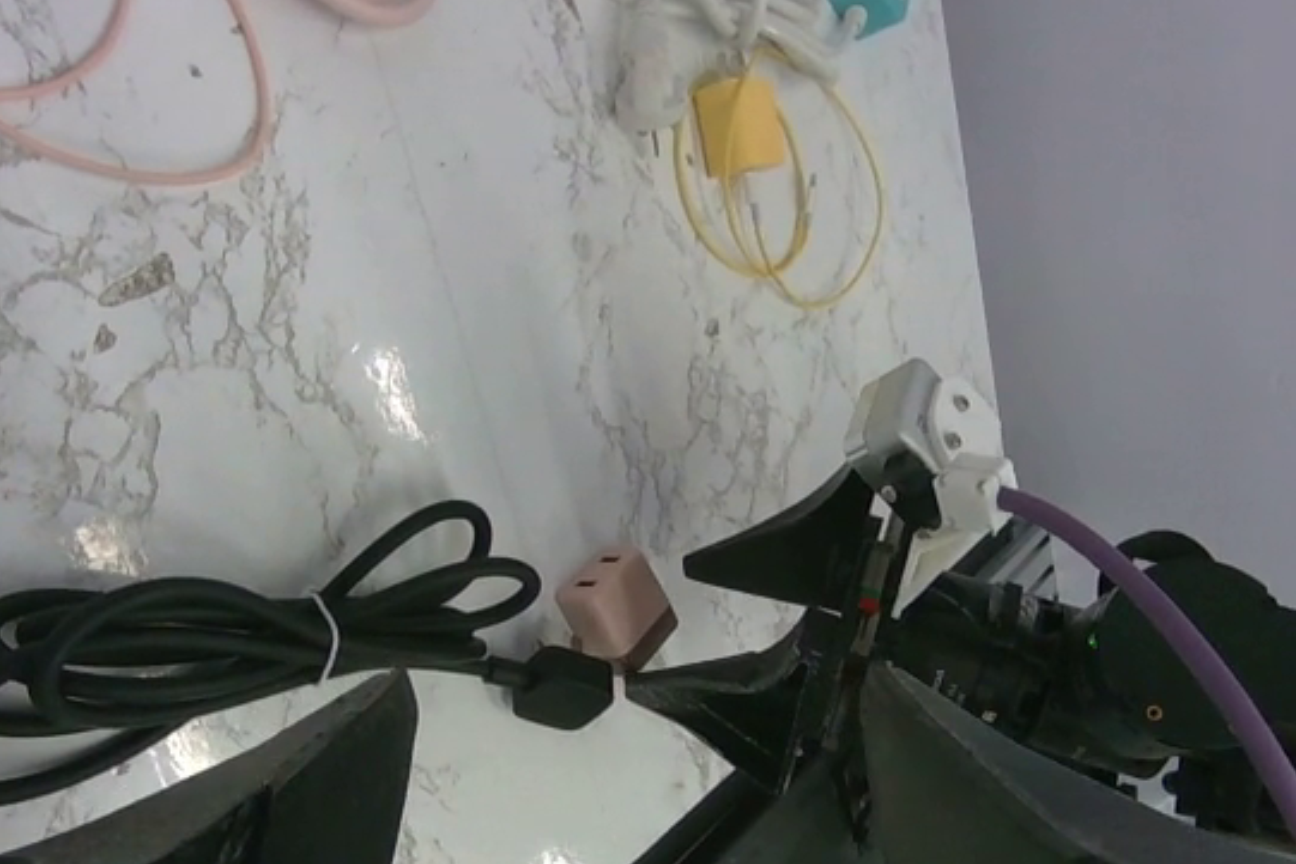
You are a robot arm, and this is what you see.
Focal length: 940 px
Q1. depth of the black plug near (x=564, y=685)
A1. roughly 14.7 in

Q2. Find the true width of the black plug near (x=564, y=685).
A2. roughly 1.6 in

